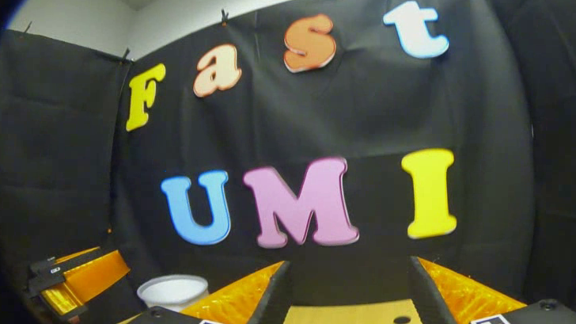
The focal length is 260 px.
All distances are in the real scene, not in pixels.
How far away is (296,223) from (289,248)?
4.03 inches

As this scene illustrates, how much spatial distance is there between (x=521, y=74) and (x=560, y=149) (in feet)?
1.078

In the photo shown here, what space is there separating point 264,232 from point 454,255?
2.035 ft

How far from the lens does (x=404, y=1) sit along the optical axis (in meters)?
0.685

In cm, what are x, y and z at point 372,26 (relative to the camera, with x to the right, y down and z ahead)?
(26.3, -53.3, 72.1)

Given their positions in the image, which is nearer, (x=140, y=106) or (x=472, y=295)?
(x=472, y=295)

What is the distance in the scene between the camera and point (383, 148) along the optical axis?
698mm

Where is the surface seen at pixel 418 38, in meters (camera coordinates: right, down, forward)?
(0.408, -0.471, 0.661)

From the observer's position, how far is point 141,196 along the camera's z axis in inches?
39.21

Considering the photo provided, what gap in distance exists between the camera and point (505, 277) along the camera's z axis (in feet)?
1.751

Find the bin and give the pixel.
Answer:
(172, 289)

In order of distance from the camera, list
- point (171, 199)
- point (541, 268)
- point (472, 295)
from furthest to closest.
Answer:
1. point (171, 199)
2. point (541, 268)
3. point (472, 295)

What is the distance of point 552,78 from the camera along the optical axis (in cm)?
38.1

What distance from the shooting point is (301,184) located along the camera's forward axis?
2.530 ft

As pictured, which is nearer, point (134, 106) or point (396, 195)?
point (396, 195)

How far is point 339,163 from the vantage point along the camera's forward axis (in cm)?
73.4

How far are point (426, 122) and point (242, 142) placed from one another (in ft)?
1.947

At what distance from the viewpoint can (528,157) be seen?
1.720 ft
